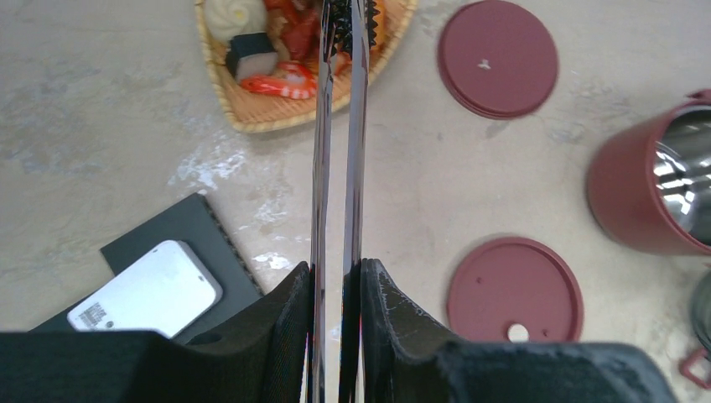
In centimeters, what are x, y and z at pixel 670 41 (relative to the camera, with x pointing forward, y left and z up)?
(44.2, -38.3, 19.9)

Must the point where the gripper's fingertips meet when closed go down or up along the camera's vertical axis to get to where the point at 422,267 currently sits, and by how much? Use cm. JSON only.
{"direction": "down", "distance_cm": 4.3}

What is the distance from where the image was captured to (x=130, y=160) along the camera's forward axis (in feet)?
1.20

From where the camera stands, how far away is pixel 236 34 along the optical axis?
0.34 m

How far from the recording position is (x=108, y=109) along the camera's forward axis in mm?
369

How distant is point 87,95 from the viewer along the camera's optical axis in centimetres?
36.9

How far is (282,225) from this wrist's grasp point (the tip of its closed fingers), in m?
0.23

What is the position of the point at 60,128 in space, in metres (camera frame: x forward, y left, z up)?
(0.362, 0.303, 0.076)

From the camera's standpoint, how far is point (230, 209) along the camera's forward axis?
1.206ft

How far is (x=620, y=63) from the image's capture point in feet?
1.42

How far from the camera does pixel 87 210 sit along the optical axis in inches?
13.96

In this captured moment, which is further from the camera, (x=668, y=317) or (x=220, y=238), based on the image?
(x=668, y=317)

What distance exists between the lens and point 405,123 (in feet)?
1.30

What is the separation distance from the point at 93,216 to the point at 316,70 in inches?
10.49

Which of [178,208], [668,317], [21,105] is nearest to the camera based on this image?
[178,208]

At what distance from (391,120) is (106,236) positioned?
0.31 meters

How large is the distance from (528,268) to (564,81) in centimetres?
22.4

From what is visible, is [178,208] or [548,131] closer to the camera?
[178,208]

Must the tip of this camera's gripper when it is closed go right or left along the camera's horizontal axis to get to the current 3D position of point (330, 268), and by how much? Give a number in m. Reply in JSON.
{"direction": "left", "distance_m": 0.023}

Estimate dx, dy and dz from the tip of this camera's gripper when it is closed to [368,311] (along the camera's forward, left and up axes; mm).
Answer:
(-50, -10, -5)

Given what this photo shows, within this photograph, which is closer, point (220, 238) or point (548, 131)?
point (220, 238)

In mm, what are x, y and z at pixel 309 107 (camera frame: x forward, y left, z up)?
(369, 51, 98)

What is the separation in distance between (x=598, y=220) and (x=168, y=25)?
51.0 cm

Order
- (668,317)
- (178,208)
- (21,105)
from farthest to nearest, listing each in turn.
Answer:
(668,317) > (21,105) > (178,208)

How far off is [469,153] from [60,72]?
43.9 cm

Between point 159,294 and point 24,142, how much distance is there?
221 mm

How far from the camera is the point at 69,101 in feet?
1.20
